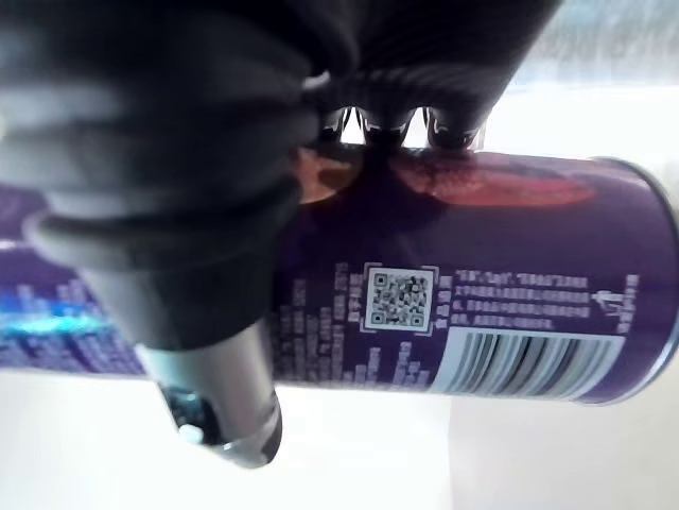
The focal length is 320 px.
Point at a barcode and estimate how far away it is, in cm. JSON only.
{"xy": [486, 361], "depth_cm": 8.3}
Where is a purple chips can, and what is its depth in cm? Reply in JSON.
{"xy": [482, 273], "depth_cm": 7.8}
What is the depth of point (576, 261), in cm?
7.8
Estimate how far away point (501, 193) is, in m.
0.083
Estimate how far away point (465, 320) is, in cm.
7.9
